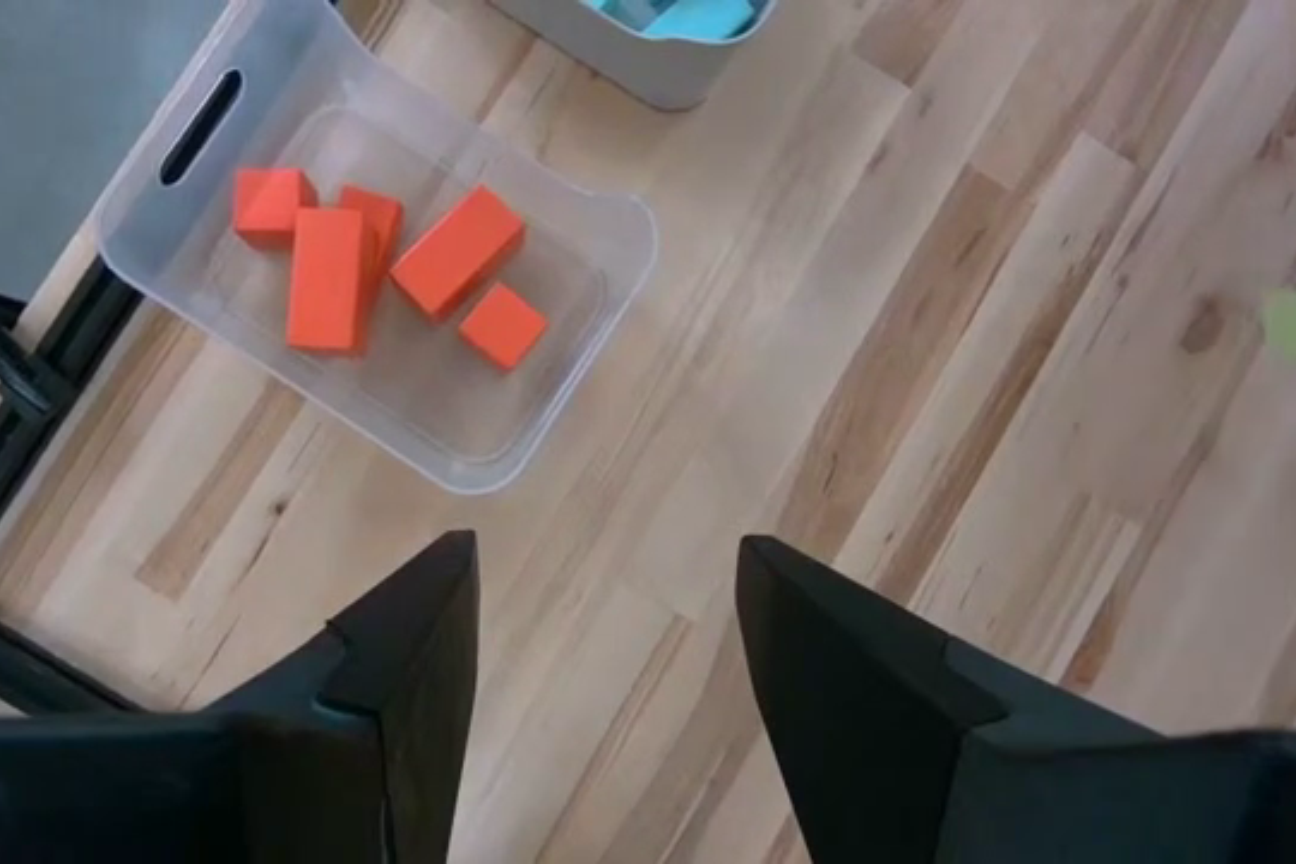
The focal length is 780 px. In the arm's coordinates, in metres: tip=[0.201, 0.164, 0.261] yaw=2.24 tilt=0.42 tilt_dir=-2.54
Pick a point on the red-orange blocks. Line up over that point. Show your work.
Red-orange blocks: pixel (457, 253)
Where the gripper would land: (566, 518)
Gap right in the image ≈ -0.050 m
Gap up in the image ≈ 0.122 m
Image right, in the arm's axes = (cos(yaw), sin(yaw)) = (cos(2.24), sin(2.24)) = (-0.620, 0.784)
Image up, in the arm's axes = (-sin(yaw), cos(yaw)) = (-0.784, -0.620)
Move = gap right × image right + gap up × image up = -0.050 × (-0.620, 0.784) + 0.122 × (-0.784, -0.620) = (-0.065, -0.115) m
Target = tip + move = (0.201, 0.164) + (-0.065, -0.115) = (0.136, 0.049) m
Distance to move = √((-0.065)² + (-0.115)²) = 0.132 m
Lined up before the move (within 0.02 m)? 0.132 ≥ 0.02, so no
